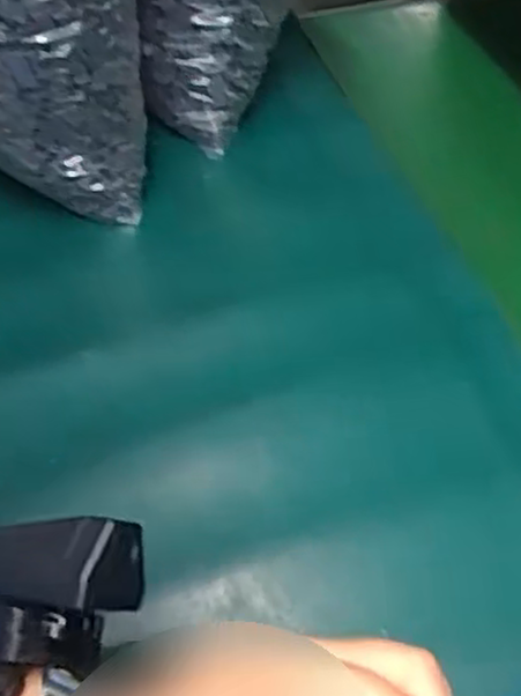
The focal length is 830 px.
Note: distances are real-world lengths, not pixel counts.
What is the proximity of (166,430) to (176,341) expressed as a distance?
0.060 meters

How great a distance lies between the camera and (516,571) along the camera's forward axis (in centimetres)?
38.4

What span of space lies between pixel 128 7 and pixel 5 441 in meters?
0.259

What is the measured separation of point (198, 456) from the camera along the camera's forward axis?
0.456m

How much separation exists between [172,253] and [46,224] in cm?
8.9

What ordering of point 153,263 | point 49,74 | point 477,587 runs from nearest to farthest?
point 477,587 < point 49,74 < point 153,263

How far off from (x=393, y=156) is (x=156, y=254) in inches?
7.34

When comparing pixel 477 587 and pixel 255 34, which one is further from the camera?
pixel 255 34

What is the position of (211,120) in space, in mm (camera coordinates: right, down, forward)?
(-33, -159, 582)

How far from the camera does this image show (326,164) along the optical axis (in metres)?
0.594

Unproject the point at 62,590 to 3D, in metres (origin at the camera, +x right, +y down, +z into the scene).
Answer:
(-0.061, 0.076, 0.282)

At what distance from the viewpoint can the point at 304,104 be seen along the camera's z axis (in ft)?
2.078

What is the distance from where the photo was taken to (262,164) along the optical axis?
23.49 inches

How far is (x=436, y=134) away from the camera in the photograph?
0.603 meters

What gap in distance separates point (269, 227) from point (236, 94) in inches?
4.05

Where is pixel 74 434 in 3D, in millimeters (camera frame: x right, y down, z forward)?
(-98, 45, 470)

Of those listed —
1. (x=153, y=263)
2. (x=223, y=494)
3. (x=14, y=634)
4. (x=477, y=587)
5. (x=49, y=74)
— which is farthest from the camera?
(x=153, y=263)

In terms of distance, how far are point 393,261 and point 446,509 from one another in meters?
0.181

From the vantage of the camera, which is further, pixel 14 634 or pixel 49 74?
pixel 49 74

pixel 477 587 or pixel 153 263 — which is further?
pixel 153 263

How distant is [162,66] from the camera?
575mm

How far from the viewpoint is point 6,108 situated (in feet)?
1.657

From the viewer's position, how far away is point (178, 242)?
21.74 inches
